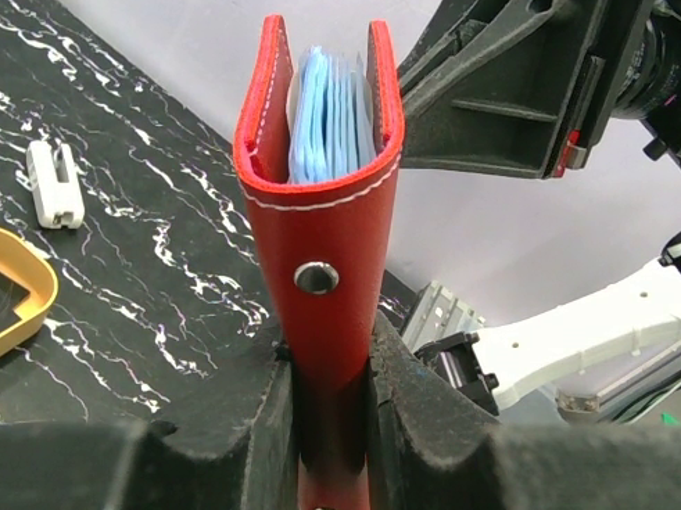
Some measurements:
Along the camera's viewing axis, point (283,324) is 0.104 m out.
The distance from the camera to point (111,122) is 0.732 m.
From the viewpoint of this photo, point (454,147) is 0.221 m away.
